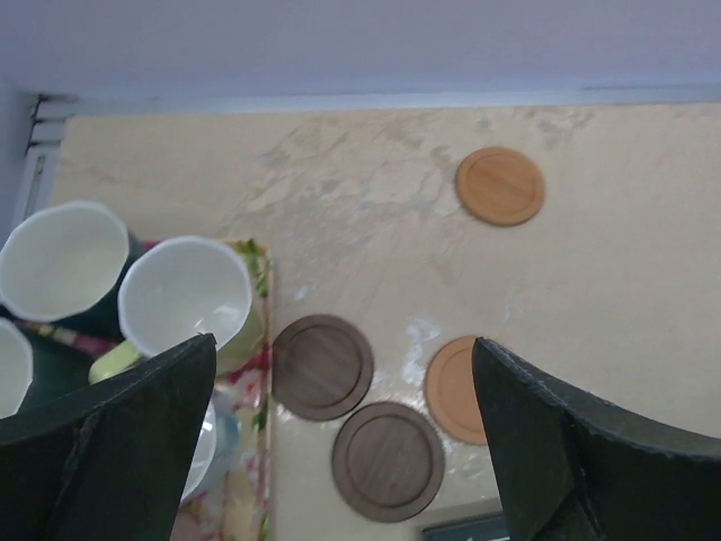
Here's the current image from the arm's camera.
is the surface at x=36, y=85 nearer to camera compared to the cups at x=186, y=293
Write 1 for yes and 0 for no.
0
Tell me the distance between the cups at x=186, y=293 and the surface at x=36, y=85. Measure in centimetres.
34.8
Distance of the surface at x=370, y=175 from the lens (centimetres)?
44.6
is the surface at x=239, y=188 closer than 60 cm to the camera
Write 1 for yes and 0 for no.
1
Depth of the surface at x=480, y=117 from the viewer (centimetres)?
47.7
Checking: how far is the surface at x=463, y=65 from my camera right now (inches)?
18.9
